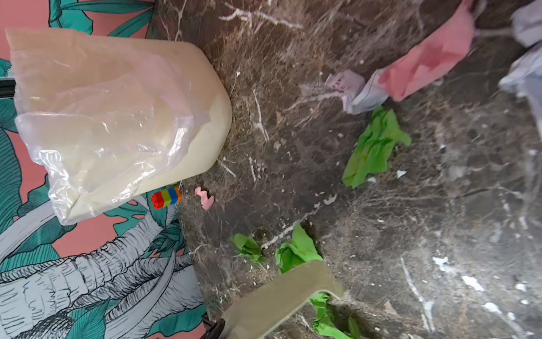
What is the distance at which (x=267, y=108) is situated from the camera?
0.39 meters

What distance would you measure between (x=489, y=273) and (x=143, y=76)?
0.38 metres

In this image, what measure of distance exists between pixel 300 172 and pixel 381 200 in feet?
0.34

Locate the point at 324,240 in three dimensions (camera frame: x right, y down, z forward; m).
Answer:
(0.065, 0.087, 0.353)

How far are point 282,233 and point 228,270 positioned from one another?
23.3 cm

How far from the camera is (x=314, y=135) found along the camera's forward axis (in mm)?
334

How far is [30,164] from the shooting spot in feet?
2.05

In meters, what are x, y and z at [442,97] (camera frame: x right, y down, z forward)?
(0.129, -0.049, 0.237)

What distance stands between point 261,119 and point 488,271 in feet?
0.94

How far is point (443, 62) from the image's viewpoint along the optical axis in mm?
219

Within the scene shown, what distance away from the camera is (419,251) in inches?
10.55

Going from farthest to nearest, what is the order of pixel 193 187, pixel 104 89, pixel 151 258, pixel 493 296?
pixel 151 258 > pixel 193 187 > pixel 104 89 > pixel 493 296

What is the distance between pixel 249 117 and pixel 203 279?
0.48 meters

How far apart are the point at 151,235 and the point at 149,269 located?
91 millimetres

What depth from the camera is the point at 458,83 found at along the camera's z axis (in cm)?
22.8

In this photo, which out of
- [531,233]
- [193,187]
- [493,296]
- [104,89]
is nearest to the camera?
[531,233]

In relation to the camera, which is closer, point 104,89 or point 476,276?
point 476,276

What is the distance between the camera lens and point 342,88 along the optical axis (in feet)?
0.87

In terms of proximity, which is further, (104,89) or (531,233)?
(104,89)

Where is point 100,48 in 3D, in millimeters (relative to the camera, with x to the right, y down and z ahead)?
(-225, -148, 345)

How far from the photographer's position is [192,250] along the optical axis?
72.5 cm

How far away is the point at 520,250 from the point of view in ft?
0.71
